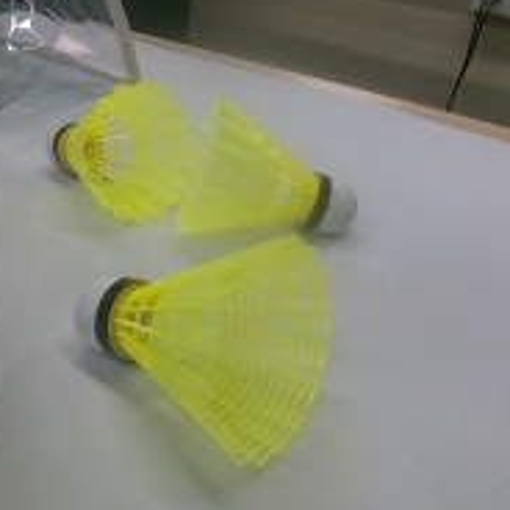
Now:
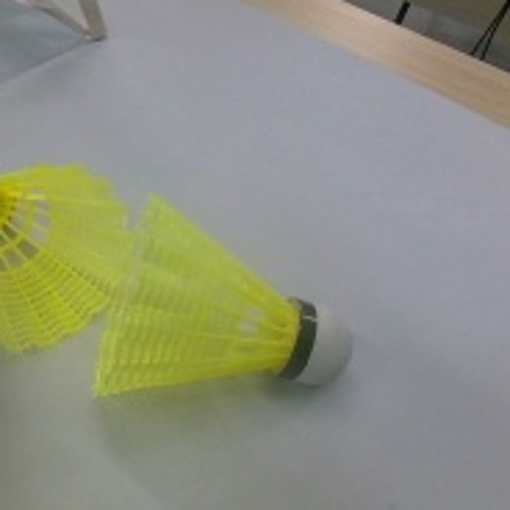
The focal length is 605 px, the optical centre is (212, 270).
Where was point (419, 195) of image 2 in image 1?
[390, 155]
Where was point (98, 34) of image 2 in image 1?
[134, 81]
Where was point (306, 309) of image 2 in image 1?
[324, 178]
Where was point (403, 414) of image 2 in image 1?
[400, 250]
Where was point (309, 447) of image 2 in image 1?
[337, 265]
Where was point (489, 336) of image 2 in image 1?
[453, 217]
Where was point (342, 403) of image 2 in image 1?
[356, 246]
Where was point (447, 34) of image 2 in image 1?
hidden
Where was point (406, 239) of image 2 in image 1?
[385, 175]
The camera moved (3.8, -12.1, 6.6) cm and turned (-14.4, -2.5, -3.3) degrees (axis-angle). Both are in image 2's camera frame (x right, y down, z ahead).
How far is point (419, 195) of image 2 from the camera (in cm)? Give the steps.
Match in image 1: (390, 155)
Lens distortion: small
Corrected for the turn = (390, 155) rotated by (14.4, 2.5, 3.3) degrees = (447, -4)
Parallax in y = -4 - 195 = -199 px
Pixels from centre = -4 - 270 = -274 px
Depth = (focal length * move down - pixels from centre * move ahead) / parallax = (605 * (-12.1) - (-274) * 6.6) / (-199) = (-7320.5 - (-1808.4)) / (-199) = -5512.1 / (-199) = 27.7 cm
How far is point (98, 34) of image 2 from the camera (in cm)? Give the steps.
Match in image 1: (134, 81)
Lens distortion: small
Corrected for the turn = (134, 81) rotated by (14.4, 2.5, 3.3) degrees = (170, -107)
Parallax in y = -107 - 34 = -141 px
Pixels from centre = -107 - 270 = -377 px
Depth = (focal length * move down - pixels from centre * move ahead) / parallax = (605 * (-12.1) - (-377) * 6.6) / (-141) = (-7320.5 - (-2488.2)) / (-141) = -4832.3 / (-141) = 34.3 cm
